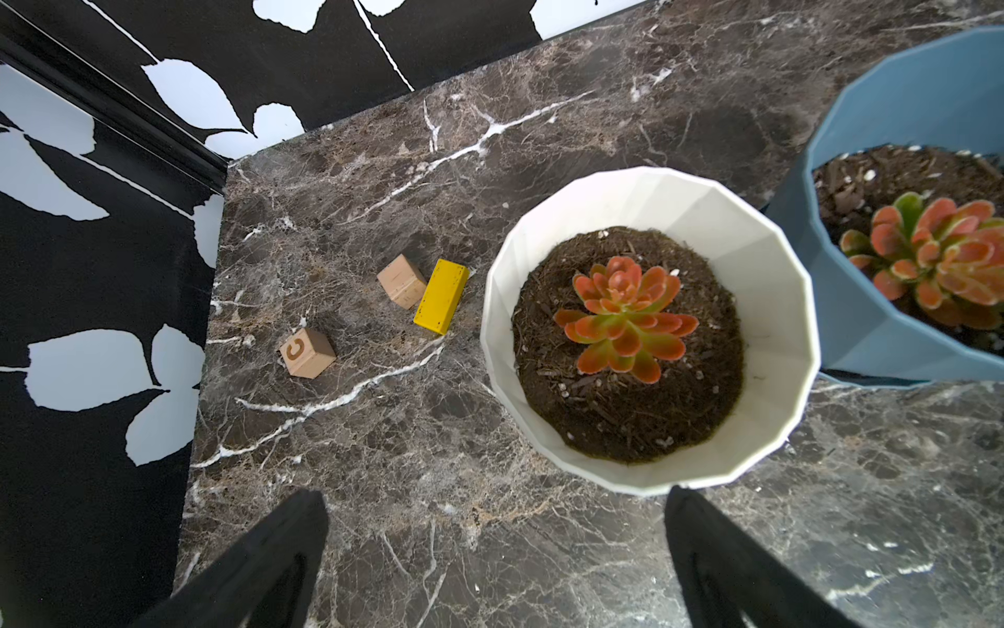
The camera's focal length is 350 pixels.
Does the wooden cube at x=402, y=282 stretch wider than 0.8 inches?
yes

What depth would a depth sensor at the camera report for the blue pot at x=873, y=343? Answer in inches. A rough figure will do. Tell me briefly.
Approximately 6 inches.

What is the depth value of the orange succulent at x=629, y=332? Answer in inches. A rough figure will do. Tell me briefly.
7 inches.

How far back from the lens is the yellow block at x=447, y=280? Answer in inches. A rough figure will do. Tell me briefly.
Its depth is about 12 inches.

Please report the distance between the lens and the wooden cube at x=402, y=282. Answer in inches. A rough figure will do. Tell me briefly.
Roughly 12 inches from the viewpoint.

